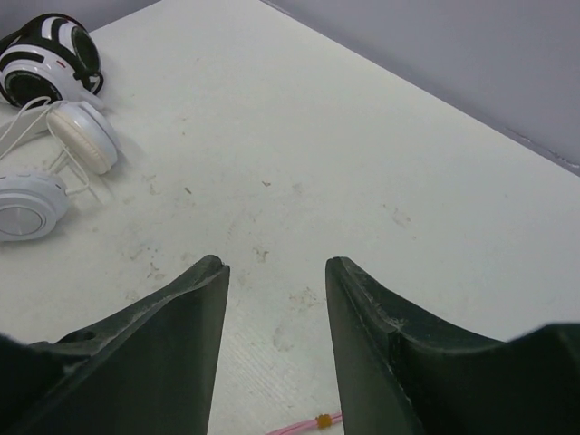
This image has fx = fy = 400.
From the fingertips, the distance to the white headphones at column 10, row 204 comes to 13.6 inches.
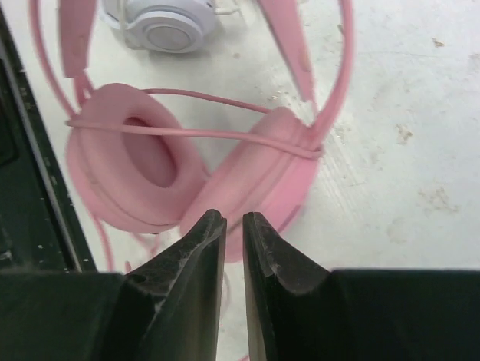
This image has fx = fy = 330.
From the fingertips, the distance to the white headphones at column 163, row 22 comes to 9.1 inches.
